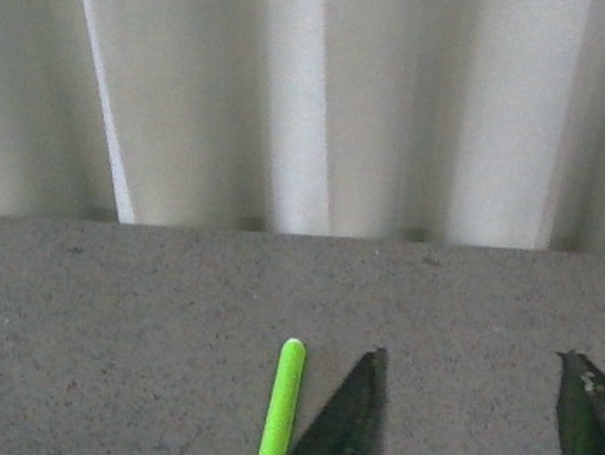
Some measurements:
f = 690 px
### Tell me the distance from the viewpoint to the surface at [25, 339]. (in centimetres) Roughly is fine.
Close to 48 cm.

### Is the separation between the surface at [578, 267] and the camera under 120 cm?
Yes

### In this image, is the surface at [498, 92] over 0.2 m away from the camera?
Yes

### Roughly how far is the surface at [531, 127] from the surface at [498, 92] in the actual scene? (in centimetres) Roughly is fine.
It comes to 4 cm.

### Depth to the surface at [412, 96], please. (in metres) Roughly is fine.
Roughly 0.52 m.

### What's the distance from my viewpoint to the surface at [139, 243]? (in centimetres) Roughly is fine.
Looks like 57 cm.

